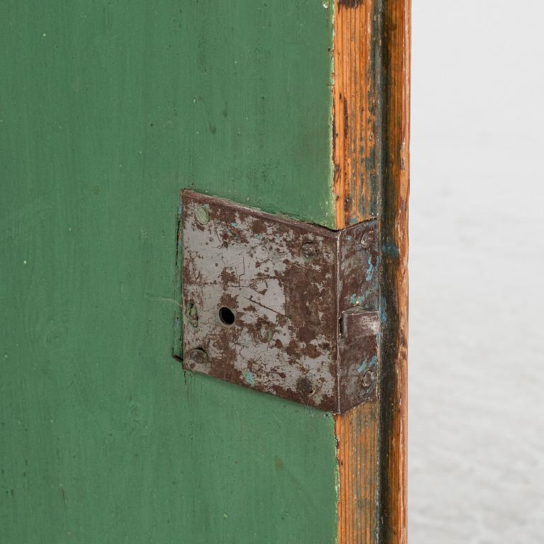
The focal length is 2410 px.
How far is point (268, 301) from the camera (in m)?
1.217
